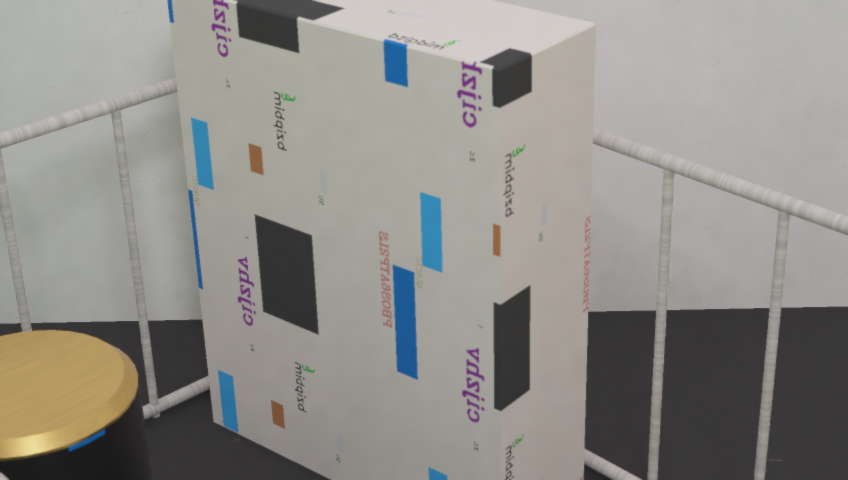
Prompt: Is it the spot at (667, 174) or the spot at (135, 15) that's farther from the camera?
Response: Given the spot at (667, 174) and the spot at (135, 15), the farther one from the lens is the spot at (135, 15).

Prompt: From the viewpoint of this shot, is the spot at (772, 75) under 60 in away?
Response: yes

Prompt: What's the z-distance of the spot at (359, 386) from the camera (inches)?
Response: The z-distance from the camera to the spot at (359, 386) is 22.6 in.

Prompt: Tell me the distance from the camera to the spot at (399, 424). Give it in inches.
Response: The spot at (399, 424) sits 22.4 in from the camera.

